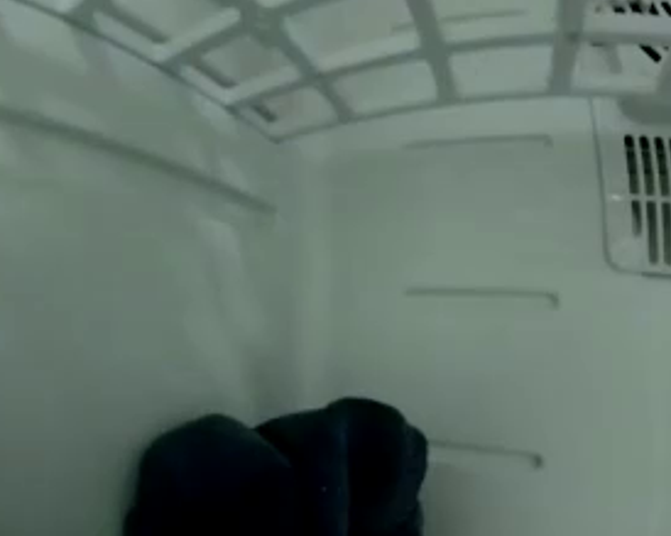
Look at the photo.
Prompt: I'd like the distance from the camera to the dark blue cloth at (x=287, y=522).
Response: 0.072 meters from the camera.

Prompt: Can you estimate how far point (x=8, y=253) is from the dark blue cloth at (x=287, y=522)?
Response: About 0.086 meters.

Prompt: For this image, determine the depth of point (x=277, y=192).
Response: That's 0.155 meters.

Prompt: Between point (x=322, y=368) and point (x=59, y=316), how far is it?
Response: About 0.110 meters.

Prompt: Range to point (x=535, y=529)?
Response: About 0.114 meters from the camera.

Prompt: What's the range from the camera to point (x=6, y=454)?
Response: The depth is 0.050 meters.

